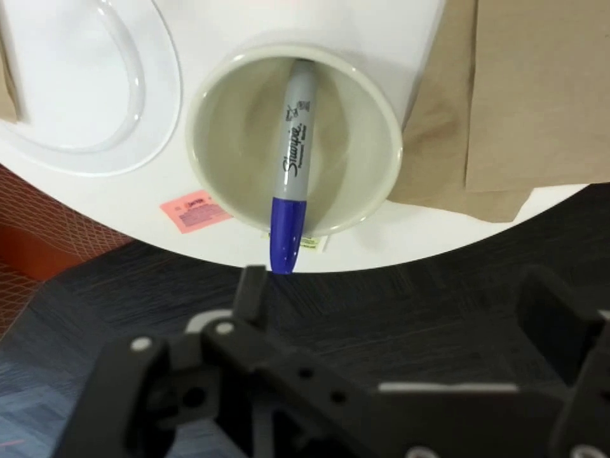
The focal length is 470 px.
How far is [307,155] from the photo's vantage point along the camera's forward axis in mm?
300

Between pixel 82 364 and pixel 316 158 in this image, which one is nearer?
pixel 316 158

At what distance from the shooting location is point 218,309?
65.76 inches

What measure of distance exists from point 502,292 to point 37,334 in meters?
1.786

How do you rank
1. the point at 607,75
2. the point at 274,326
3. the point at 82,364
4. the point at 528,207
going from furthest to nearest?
the point at 82,364 → the point at 274,326 → the point at 528,207 → the point at 607,75

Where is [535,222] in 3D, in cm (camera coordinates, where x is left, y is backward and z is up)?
(-65.1, -131.7, 1.7)

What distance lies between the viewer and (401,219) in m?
0.399

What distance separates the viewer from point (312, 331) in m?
1.730

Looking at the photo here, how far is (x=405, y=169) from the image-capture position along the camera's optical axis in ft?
1.166

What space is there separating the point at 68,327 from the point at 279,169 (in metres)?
1.843

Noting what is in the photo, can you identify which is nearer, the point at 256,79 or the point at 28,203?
the point at 256,79

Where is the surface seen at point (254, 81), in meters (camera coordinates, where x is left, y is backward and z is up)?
(0.033, -0.308, 0.097)

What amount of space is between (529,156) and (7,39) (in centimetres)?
37.4

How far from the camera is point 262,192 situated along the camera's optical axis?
343 mm

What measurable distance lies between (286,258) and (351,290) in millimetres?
1281

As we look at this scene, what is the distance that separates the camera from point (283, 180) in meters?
0.299

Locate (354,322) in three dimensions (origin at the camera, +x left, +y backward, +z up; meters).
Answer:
(-0.177, -1.674, -0.335)

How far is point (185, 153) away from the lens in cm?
36.9

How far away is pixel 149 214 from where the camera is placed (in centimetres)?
41.5

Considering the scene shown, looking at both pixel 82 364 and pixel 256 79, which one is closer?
pixel 256 79

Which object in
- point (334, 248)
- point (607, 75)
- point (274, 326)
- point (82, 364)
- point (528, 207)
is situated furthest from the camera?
point (82, 364)

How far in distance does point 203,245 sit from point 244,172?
0.406 feet

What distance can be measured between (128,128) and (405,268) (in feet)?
4.044
